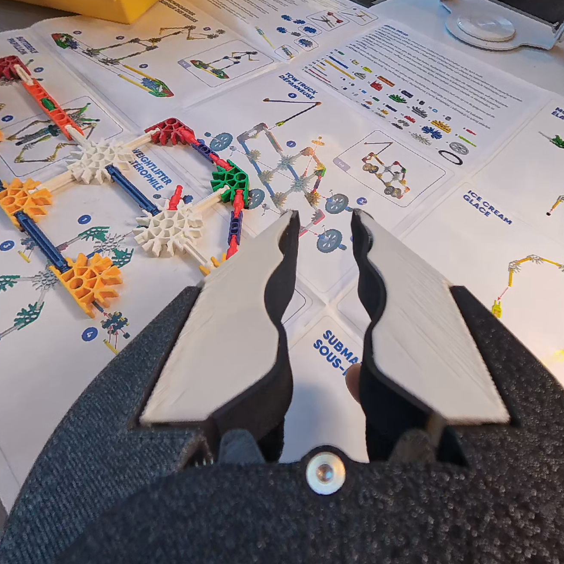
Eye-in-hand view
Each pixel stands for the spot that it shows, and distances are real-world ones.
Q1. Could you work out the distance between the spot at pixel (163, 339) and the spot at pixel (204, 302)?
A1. Around 1.4cm, point to point.

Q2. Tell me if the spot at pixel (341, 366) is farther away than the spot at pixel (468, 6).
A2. no

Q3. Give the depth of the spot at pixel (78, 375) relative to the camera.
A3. It's 17.7cm away.

